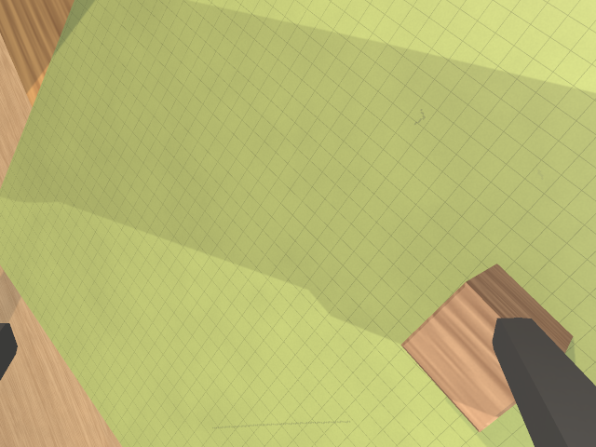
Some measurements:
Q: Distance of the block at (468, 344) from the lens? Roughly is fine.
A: The block at (468, 344) has a depth from the camera of 17 centimeters.
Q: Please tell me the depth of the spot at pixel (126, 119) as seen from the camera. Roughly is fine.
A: The camera is separated from the spot at pixel (126, 119) by 31 centimeters.
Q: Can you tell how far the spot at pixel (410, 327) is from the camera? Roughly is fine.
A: The range from the camera to the spot at pixel (410, 327) is 23 centimeters.
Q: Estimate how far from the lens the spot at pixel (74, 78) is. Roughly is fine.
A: The spot at pixel (74, 78) appears at a camera distance of 33 centimeters.
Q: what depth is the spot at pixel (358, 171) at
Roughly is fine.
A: The camera sees the spot at pixel (358, 171) at a depth of 23 centimeters.
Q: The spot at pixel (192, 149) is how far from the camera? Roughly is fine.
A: From the viewpoint of this photo, the spot at pixel (192, 149) is 28 centimeters away.
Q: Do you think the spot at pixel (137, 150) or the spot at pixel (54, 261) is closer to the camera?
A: Between the spot at pixel (137, 150) and the spot at pixel (54, 261), the one that comes first in depth is the spot at pixel (137, 150).
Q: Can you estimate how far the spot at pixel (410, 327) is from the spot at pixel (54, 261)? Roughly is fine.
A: The direct distance between the spot at pixel (54, 261) and the spot at pixel (410, 327) works out to 24 centimeters.
